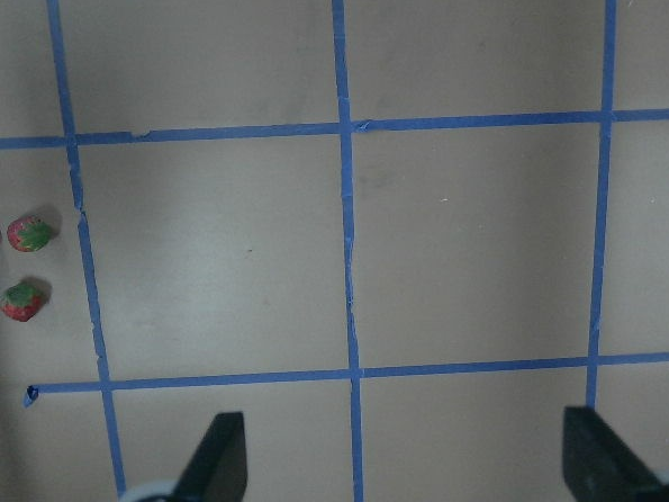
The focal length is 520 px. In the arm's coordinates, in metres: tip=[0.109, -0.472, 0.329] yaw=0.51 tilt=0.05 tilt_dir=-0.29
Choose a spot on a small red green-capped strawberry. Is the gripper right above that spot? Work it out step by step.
Small red green-capped strawberry: at (20, 302)
Spot straight below the gripper: (366, 247)
Error right in the picture ≈ -0.315 m
Error up in the picture ≈ -0.038 m
Picture right, in the arm's axes = (cos(yaw), sin(yaw)) = (cos(0.51), sin(0.51)) = (0.873, 0.488)
Picture up, in the arm's axes = (-sin(yaw), cos(yaw)) = (-0.488, 0.873)
Move = error right × picture right + error up × picture up = -0.315 × (0.873, 0.488) + (-0.038) × (-0.488, 0.873) = (-0.256, -0.187) m
New position = tip + move = (0.109, -0.472) + (-0.256, -0.187) = (-0.147, -0.659) m
Distance to move = √((-0.256)² + (-0.187)²) = 0.317 m
Lined up (within 0.02 m)? 0.317 ≥ 0.02, so no
